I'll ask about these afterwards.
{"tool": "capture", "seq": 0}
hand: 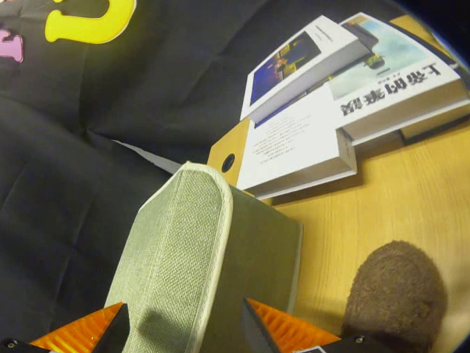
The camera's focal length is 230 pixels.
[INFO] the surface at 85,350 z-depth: 5.1cm.
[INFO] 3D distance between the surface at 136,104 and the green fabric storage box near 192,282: 78.6cm.
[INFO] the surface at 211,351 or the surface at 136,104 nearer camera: The surface at 211,351.
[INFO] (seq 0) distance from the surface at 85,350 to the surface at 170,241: 12.2cm.
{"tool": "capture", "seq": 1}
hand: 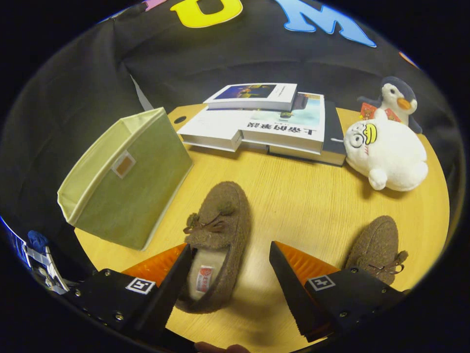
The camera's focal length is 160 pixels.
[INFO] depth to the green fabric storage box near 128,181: 22.6cm.
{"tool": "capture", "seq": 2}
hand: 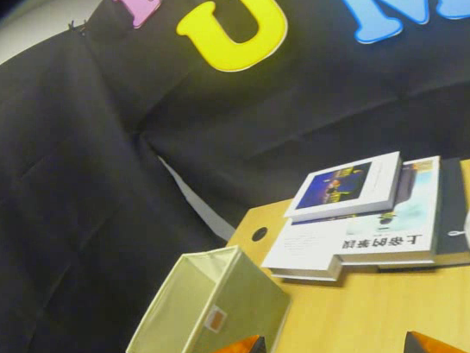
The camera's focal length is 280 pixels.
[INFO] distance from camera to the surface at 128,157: 118.3cm.
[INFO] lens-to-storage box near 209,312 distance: 36.8cm.
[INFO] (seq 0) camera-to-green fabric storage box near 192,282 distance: 14.9cm.
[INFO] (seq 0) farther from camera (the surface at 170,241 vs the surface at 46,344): The surface at 170,241.
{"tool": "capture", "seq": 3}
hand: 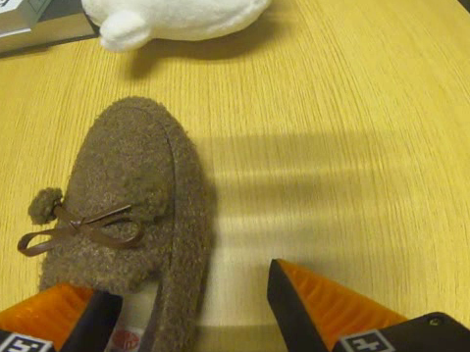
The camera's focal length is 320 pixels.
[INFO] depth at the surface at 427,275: 19.2cm.
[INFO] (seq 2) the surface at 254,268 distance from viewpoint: 46.2cm.
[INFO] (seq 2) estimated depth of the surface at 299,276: 47.3cm.
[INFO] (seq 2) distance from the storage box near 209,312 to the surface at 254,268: 12.9cm.
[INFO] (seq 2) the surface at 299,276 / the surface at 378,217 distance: 18.9cm.
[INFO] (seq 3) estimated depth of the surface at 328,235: 20.8cm.
